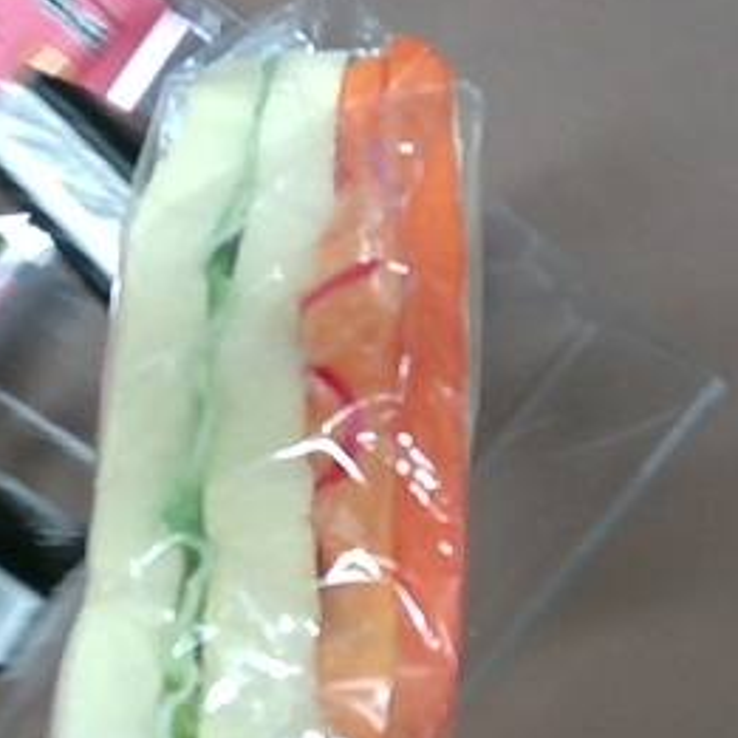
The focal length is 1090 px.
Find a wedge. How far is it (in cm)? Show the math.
Pixel: (264, 561)
Edges: (95, 524), (464, 580)
Size in the image = √((464 - 95)² + (580 - 524)²) = 373 px
True size ≈ 3.8 cm
Depth = focal length · true size / size in the image = 1090 · 3.8 / 373 = 11.1 cm
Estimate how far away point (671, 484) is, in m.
0.374
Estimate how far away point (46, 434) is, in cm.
38.4
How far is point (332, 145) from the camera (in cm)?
12.7
